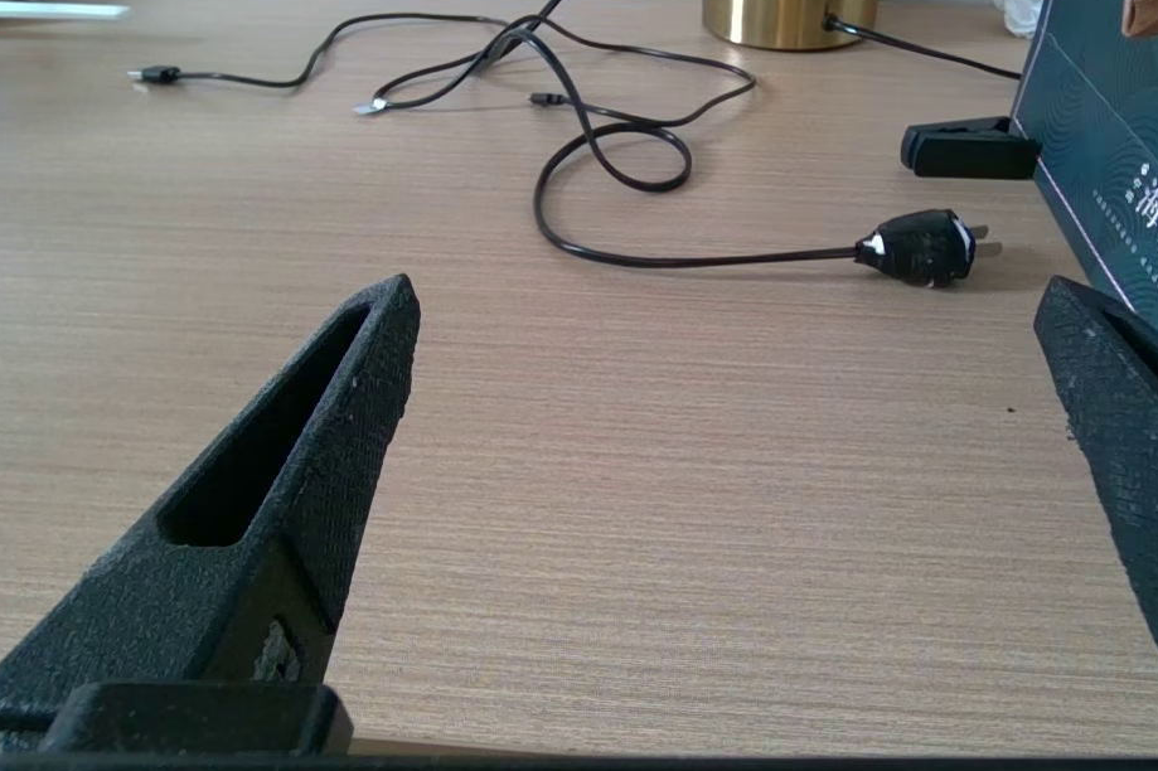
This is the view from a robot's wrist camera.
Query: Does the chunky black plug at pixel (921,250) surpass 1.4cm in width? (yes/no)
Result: yes
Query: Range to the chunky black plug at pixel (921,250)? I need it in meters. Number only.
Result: 0.302
